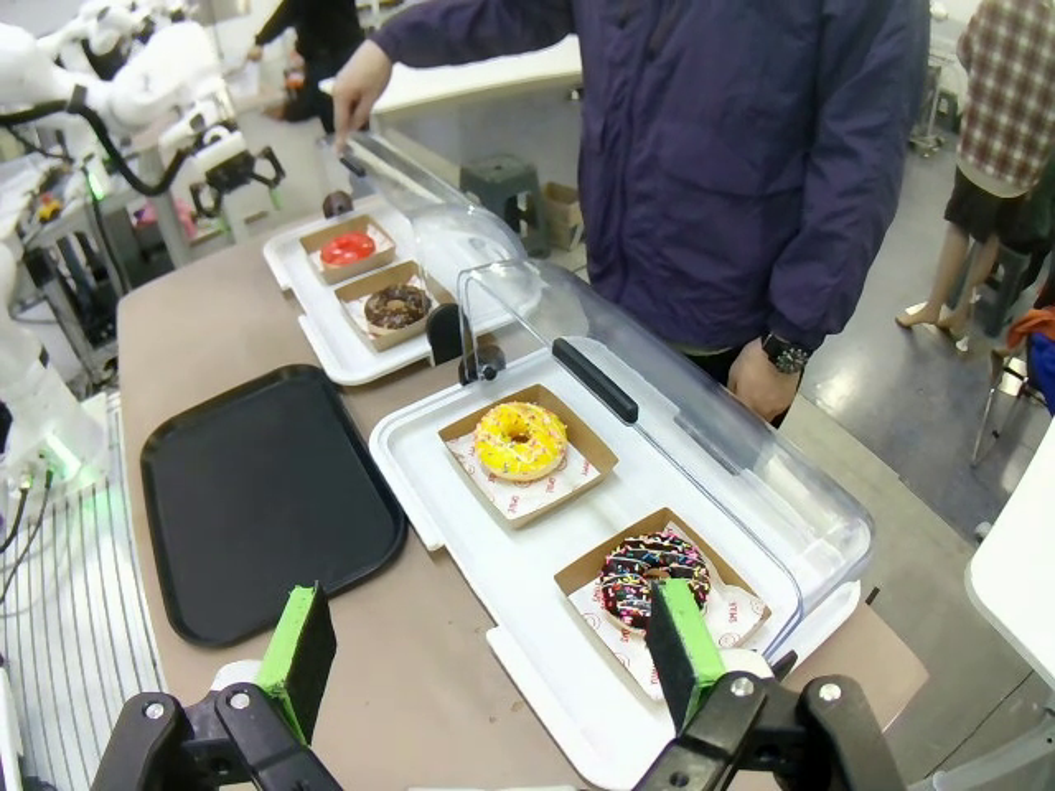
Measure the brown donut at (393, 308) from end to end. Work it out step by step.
Real size ~ 8.7 cm
Edge pixels: (366, 317), (427, 297)
Size in pixels = sqrt((427 - 366)**2 + (317 - 297)**2) = 64 px
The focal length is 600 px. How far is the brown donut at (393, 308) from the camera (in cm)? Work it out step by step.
Depth = focal length * real size / size in pixels = 600 * 8.7 / 64 = 81.6 cm
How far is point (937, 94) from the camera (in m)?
3.453
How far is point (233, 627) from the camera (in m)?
0.492
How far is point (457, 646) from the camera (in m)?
0.477
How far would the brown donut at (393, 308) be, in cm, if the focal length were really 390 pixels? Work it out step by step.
Depth = focal length * real size / size in pixels = 390 * 8.7 / 64 = 53.0 cm
